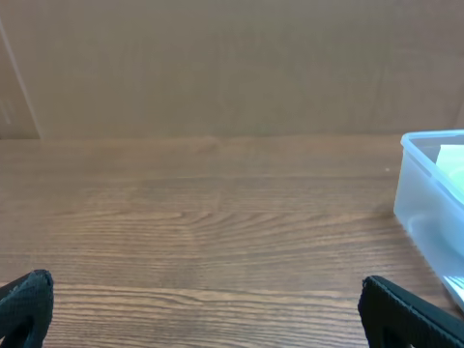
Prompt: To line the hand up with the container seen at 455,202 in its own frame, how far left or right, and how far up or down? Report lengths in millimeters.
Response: Right: 199 mm; down: 58 mm.

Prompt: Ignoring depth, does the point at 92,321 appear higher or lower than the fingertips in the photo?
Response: Lower.

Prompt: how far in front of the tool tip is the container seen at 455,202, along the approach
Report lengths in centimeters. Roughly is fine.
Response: Around 14 cm.

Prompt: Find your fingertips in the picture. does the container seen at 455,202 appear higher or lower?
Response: Higher.

